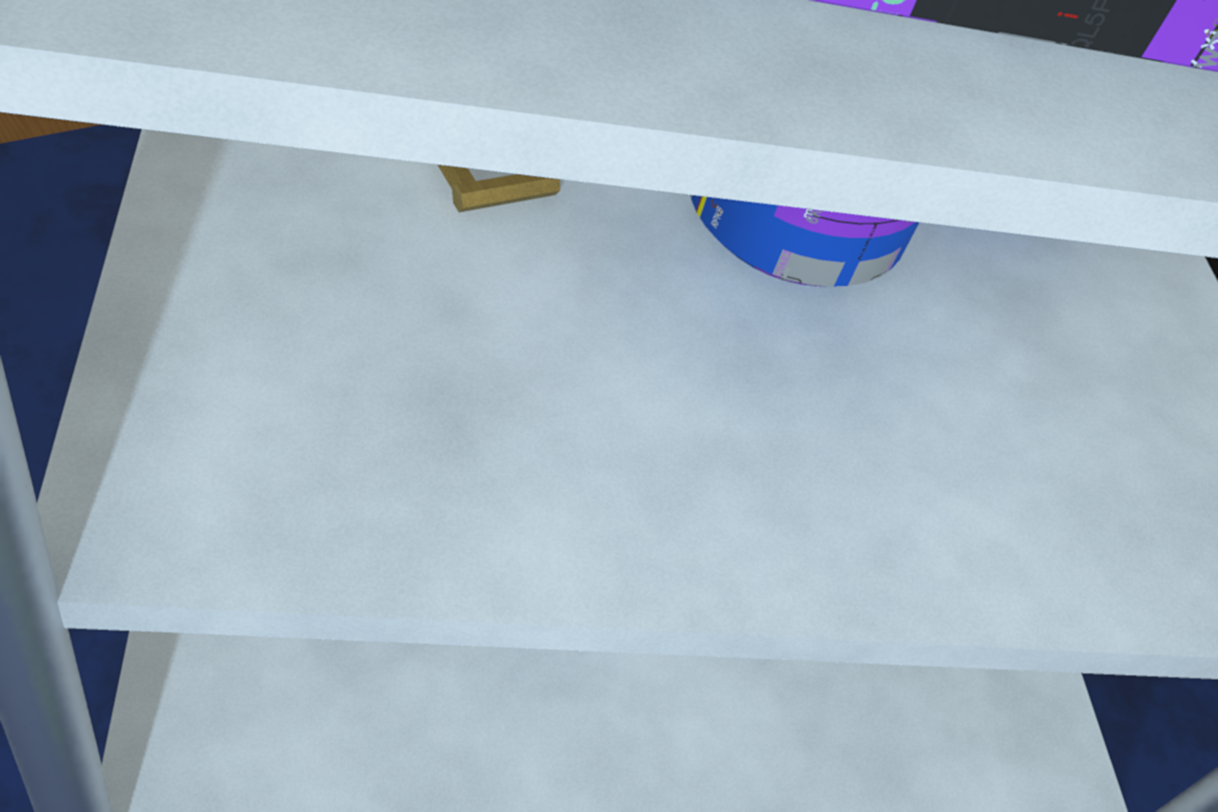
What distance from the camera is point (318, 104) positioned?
178 mm

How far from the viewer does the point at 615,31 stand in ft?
0.66

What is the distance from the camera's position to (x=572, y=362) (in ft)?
1.16

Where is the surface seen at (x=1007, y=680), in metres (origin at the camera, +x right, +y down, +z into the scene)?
(0.159, 0.109, 0.494)

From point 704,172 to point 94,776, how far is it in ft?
0.84

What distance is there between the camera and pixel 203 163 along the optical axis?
14.75 inches

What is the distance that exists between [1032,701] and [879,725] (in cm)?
6.9

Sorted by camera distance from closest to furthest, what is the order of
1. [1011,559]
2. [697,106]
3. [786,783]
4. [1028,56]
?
[697,106]
[1028,56]
[1011,559]
[786,783]

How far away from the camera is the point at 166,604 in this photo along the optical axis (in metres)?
0.28

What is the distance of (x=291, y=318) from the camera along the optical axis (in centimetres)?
34.3

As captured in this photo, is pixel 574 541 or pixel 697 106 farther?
pixel 574 541

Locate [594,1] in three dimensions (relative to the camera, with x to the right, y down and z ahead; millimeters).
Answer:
(-2, -67, 204)

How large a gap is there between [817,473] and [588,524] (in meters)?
0.07

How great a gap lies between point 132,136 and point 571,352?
1.900ft

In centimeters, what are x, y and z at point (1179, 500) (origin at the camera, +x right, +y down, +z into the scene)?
(16.9, 2.8, 36.8)

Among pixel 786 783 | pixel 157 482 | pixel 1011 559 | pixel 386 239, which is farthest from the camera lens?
pixel 786 783

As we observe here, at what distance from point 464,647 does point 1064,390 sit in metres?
0.23

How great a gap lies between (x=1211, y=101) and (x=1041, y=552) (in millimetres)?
154

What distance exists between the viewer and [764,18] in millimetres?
212

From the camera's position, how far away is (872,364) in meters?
0.38

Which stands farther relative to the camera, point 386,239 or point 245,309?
point 386,239

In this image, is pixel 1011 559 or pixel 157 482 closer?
pixel 157 482

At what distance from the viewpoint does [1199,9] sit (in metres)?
0.22
